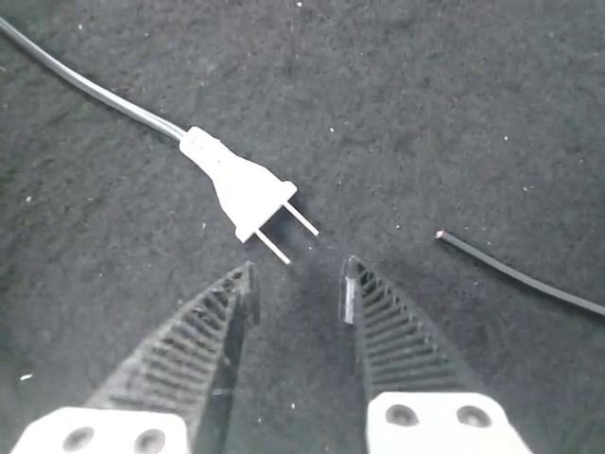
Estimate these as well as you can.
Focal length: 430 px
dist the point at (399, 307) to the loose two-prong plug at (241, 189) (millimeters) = 61
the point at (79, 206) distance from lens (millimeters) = 146
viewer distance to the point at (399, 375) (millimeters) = 90
